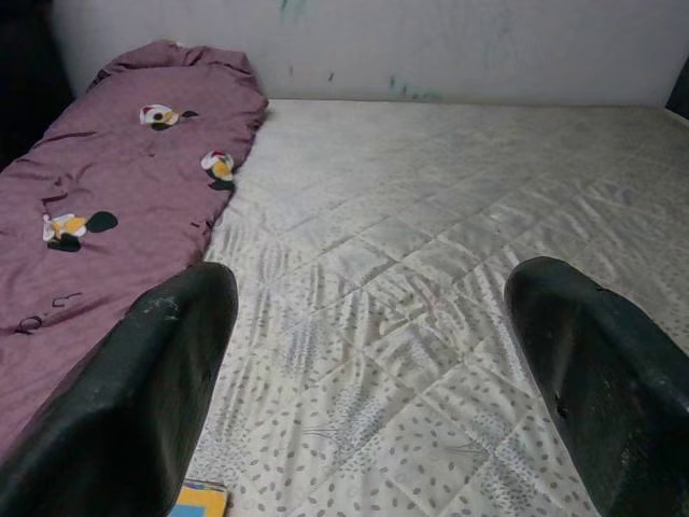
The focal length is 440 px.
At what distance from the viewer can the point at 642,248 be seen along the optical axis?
742 millimetres

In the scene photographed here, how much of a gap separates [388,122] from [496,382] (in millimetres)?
813

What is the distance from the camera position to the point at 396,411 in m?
0.480

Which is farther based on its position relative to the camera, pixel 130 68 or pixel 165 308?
pixel 130 68

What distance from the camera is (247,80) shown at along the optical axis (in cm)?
115.4

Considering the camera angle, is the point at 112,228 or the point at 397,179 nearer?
the point at 112,228

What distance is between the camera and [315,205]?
2.670 ft

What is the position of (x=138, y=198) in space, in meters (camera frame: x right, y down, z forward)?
(-0.371, -0.110, 0.772)

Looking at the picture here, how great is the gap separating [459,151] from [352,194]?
1.070 feet

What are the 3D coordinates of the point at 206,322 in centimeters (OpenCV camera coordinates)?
(-2.7, 1.2, 8.4)

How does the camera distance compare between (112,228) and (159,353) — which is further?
(112,228)

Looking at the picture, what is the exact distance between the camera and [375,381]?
511mm

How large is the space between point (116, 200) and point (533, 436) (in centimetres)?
73.5

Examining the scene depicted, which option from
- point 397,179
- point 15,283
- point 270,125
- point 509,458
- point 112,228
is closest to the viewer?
point 509,458

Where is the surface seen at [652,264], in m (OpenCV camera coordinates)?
(0.494, 0.005, 0.707)

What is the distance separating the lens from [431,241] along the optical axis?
0.735 meters

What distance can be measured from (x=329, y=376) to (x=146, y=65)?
1.026 meters

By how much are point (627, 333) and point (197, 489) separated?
1.405 ft

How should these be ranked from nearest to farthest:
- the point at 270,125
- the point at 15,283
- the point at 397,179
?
the point at 15,283 → the point at 397,179 → the point at 270,125

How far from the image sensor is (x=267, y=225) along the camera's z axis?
0.759 meters

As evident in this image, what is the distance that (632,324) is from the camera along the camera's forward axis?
0.068 meters

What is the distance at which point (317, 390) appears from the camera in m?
0.500

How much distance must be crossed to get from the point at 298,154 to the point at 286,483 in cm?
72.0
